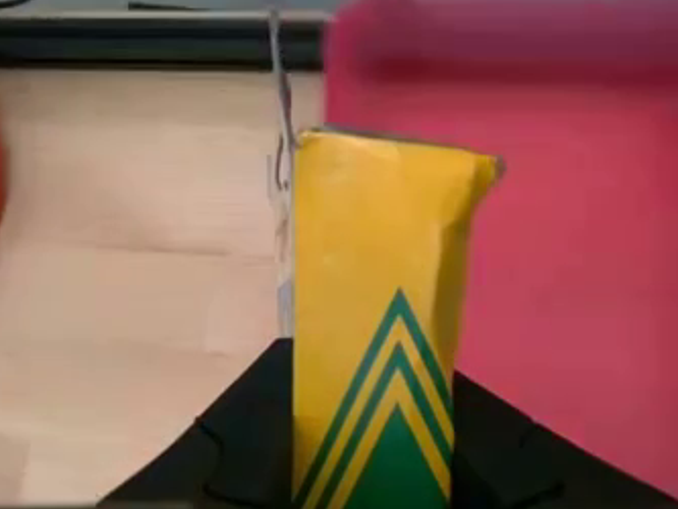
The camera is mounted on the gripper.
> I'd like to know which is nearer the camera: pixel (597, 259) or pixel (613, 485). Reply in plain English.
Pixel (613, 485) is nearer.
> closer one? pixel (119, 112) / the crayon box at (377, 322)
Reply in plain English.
The crayon box at (377, 322) is closer to the camera.
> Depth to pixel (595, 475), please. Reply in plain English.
66 mm or so.
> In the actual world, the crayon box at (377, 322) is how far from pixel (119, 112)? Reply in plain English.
About 312 mm apart.
